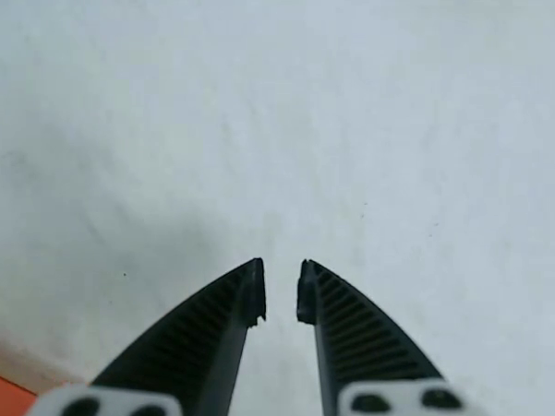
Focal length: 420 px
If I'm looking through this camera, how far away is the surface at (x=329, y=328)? 10.2 centimeters
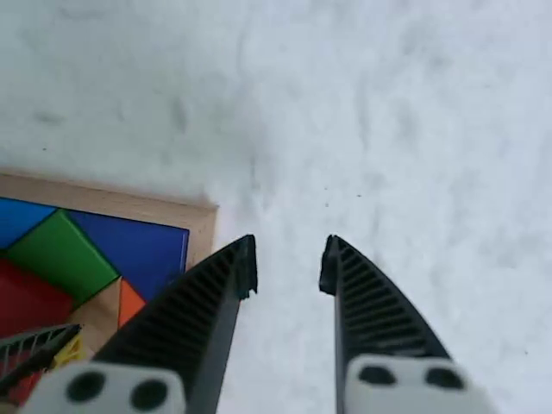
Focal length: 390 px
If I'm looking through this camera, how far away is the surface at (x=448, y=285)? 17.7 centimeters
